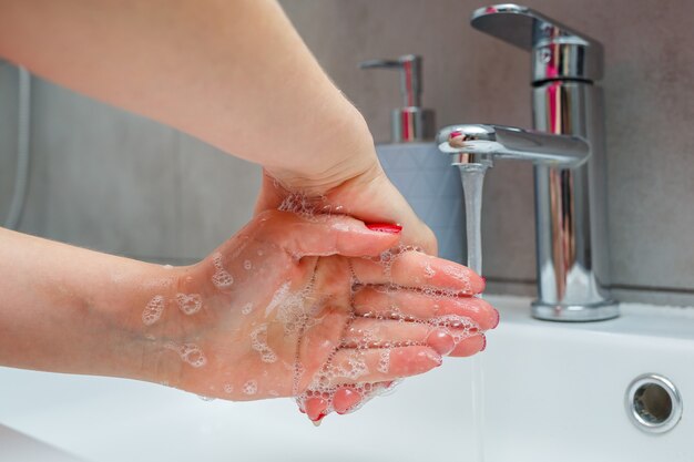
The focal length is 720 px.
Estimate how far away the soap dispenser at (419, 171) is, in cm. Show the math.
Opposite edges: (385, 59), (452, 261)
Actual size ≈ 19.9 cm
Size in the image = √((452 - 385)² + (261 - 59)²) = 213 px
Depth = focal length · actual size / size in the image = 720 · 19.9 / 213 = 67.3 cm
